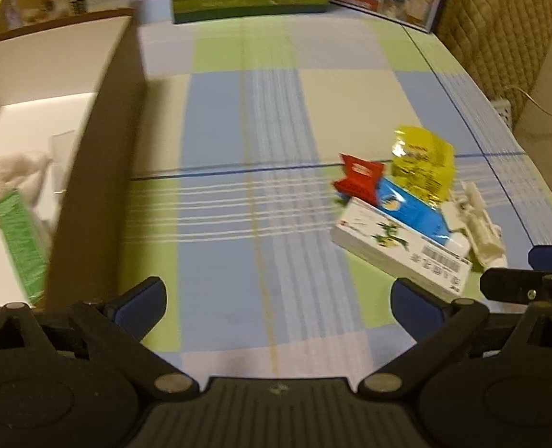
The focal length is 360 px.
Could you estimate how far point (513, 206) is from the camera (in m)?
0.353

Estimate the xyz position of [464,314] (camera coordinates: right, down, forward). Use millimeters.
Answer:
(51, 26, 85)

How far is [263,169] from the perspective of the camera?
0.358m

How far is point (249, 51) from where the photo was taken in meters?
0.473

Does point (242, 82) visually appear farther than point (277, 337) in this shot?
Yes

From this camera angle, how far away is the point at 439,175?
0.348 meters

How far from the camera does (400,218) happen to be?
12.73 inches

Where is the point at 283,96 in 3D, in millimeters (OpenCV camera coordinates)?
(9, -158, 422)

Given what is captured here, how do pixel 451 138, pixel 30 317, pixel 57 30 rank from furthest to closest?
pixel 451 138 > pixel 57 30 > pixel 30 317

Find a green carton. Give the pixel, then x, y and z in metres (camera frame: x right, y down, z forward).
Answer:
(23, 240), at (-0.198, 0.017, 0.228)

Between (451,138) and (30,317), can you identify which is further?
(451,138)

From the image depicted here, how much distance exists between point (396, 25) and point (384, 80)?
0.204m

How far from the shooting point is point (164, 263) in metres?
0.296

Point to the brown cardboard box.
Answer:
[97, 159]

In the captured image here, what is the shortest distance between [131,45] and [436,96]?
406 mm

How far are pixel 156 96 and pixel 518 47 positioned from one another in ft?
2.866

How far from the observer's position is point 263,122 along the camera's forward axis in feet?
1.296

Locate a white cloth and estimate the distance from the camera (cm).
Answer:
[1, 183], 26.8 cm

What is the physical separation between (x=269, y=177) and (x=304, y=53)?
24.2 cm

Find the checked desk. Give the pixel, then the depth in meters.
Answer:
(250,120), 0.395 meters

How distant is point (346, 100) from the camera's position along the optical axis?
0.427 metres
